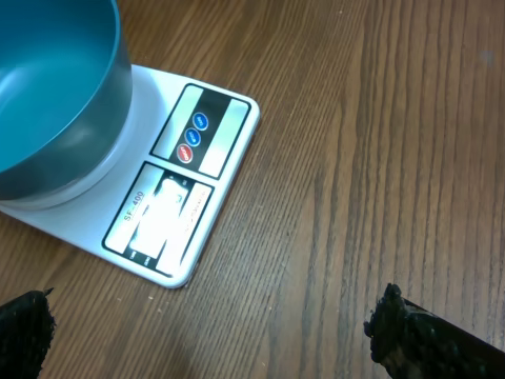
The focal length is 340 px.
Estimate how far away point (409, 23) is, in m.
0.287
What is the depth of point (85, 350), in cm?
22.5
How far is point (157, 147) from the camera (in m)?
0.252
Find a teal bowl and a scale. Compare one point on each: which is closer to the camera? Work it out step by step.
Teal bowl: pixel (5, 70), depth ~ 27.3 cm
Scale: pixel (135, 212), depth ~ 23.6 cm
Compare the depths: 23.6 < 27.3
Closer to the camera: scale
